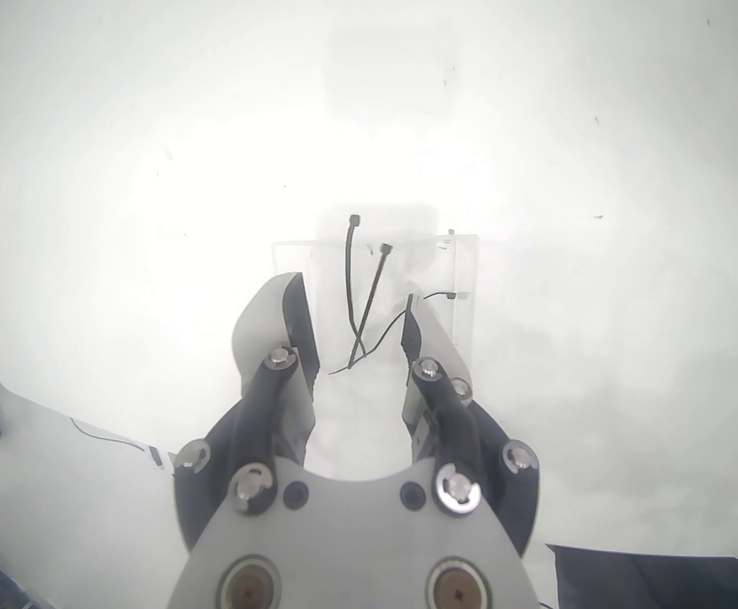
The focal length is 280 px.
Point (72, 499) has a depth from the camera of 145cm.
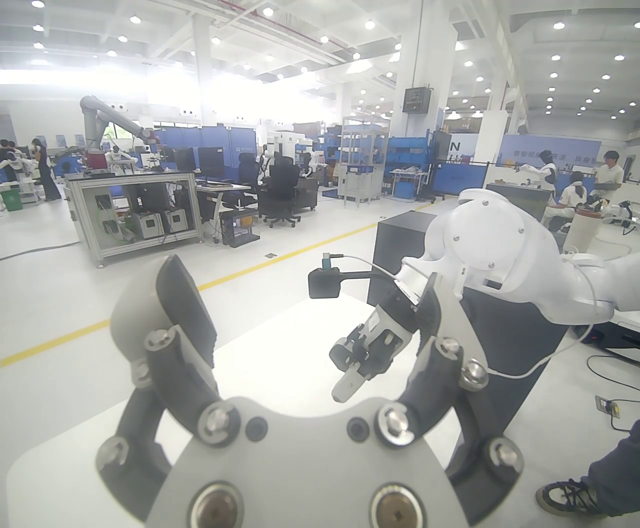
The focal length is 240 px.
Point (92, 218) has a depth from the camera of 247cm.
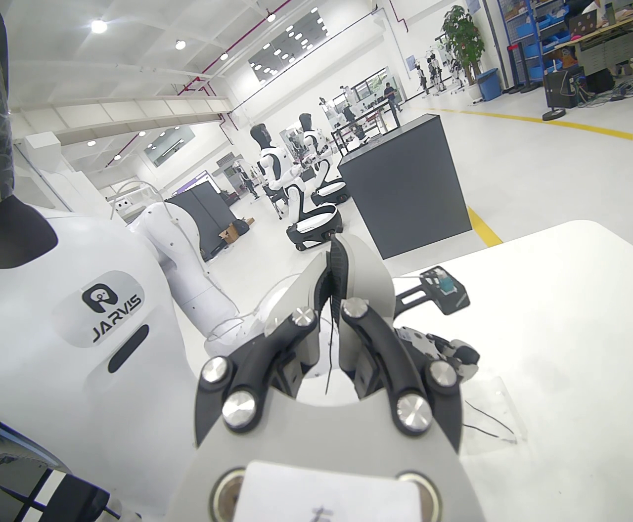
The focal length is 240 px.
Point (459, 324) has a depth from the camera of 55cm.
